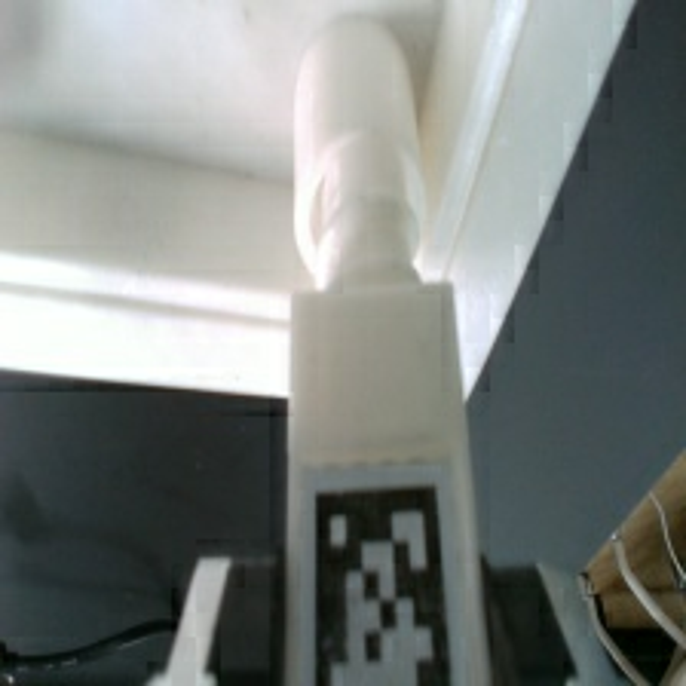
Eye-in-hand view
### Seen from the camera, which is farther off, point 203,347 or point 571,32?
Point 203,347, it's more distant.

### I'm trying to figure out if point 243,421 or point 546,142 is closer to the camera. Which?
Point 546,142 sits closer.

### Tell me the distance between the camera and point 145,203.
138 millimeters or so.

### How much larger is the depth of point 176,301 than that of point 558,47?
Point 176,301 sits 35 millimeters further back.

### How far apart, point to point, are point 176,301 and point 558,47?
104 millimeters or so.

### Please compute the straight-line distance between point 145,203 and point 546,142.
Roughly 107 millimeters.

